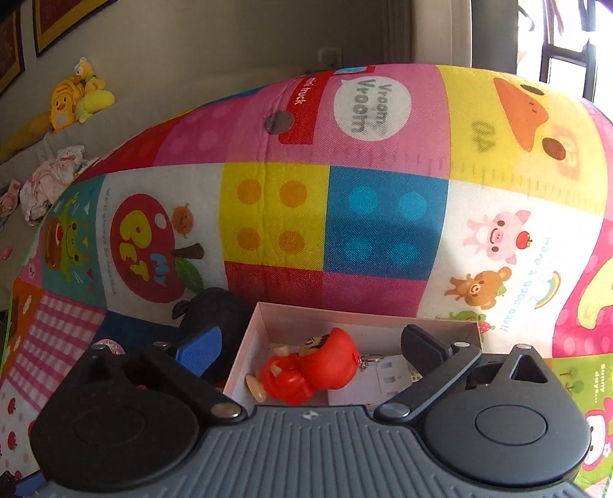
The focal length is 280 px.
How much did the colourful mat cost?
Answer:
The photo doesn't show what the mat cost, so I can't tell.
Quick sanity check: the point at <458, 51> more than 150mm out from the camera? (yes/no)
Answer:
yes
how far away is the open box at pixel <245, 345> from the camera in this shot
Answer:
223mm
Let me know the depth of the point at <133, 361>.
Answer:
75mm
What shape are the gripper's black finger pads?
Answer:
The gripper's black pads are rounded, like discs.
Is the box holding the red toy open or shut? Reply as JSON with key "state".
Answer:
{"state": "open"}
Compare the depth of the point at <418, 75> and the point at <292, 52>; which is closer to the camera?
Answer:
the point at <418, 75>
